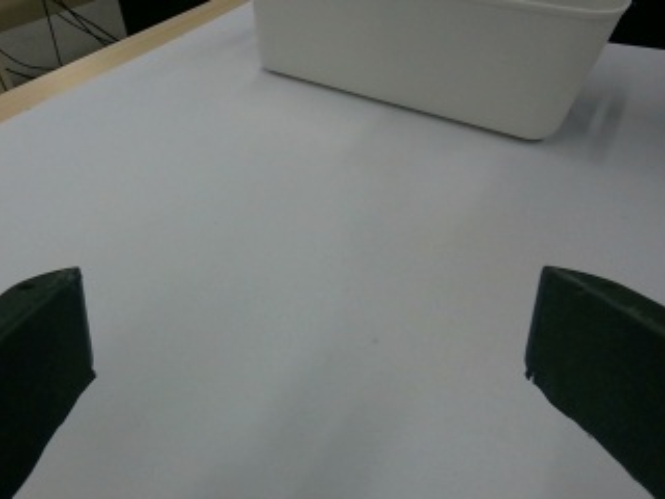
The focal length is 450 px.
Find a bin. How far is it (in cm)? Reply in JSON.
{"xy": [445, 57], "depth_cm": 32.9}
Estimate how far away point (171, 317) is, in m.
0.24
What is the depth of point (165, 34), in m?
0.54
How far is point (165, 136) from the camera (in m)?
0.36
